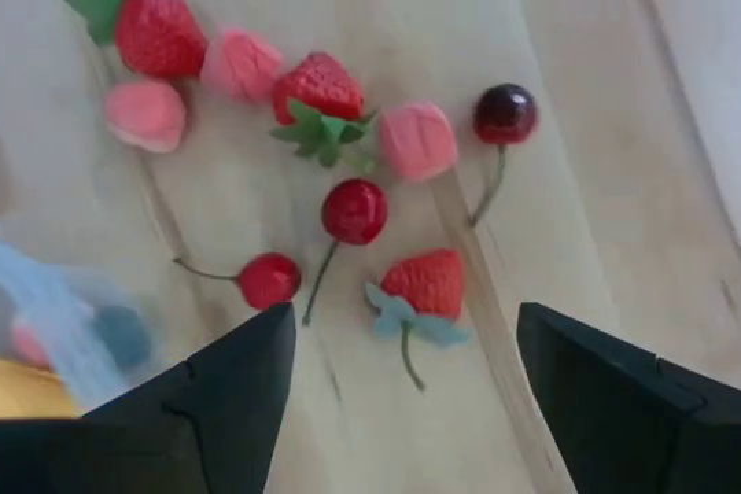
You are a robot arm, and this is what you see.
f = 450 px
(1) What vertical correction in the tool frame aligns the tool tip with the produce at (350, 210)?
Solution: up 11 mm
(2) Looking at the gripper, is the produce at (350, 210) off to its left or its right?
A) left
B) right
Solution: A
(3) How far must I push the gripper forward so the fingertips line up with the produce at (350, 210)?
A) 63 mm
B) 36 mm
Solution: A
